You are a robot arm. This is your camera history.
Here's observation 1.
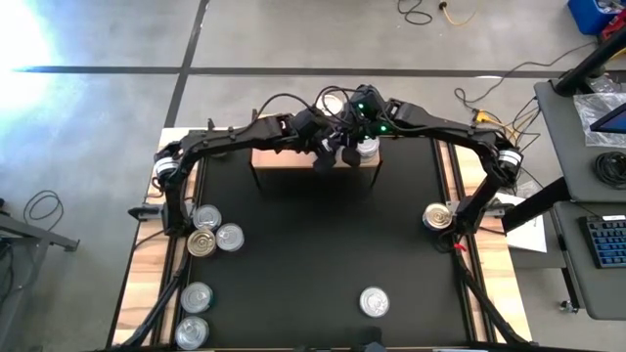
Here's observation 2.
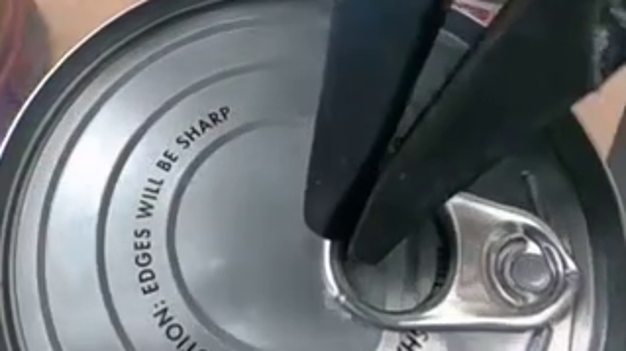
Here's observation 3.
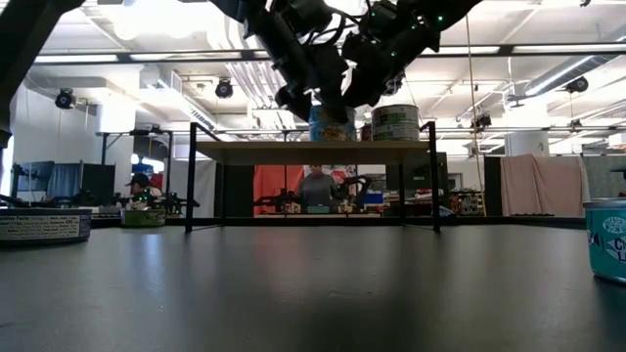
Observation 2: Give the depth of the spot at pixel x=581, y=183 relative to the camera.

3.4 in.

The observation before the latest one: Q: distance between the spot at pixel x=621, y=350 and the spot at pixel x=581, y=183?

0.8 in.

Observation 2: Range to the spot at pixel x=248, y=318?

3.1 in.

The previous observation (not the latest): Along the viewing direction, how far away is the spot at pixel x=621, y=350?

3.2 in.

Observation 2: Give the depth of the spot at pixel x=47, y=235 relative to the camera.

3.1 in.

